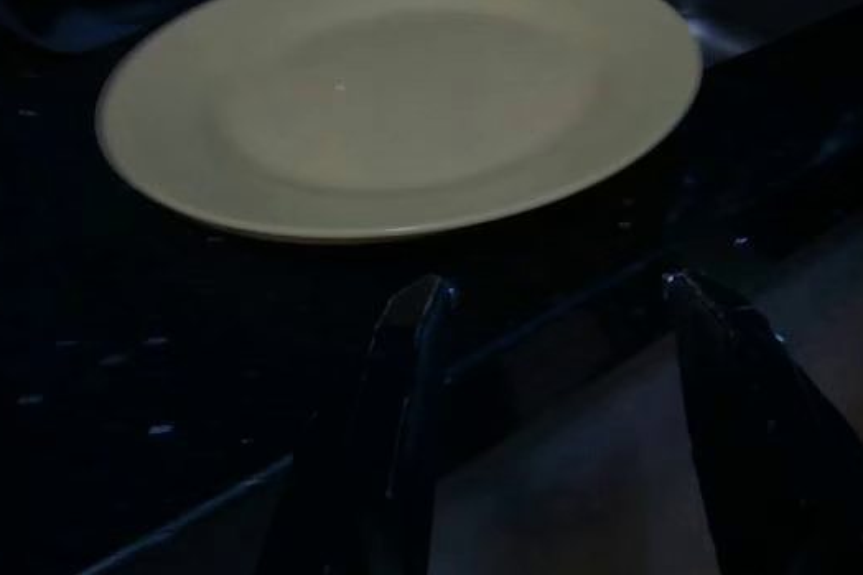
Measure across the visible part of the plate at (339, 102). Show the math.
Physical size ≈ 20.9 cm
Opposite edges: (98, 131), (698, 61)
Size in the image = √((698 − 98)² + (131 − 61)²) = 604 px
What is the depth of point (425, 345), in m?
0.09
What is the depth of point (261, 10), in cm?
31.5
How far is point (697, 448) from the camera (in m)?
0.09
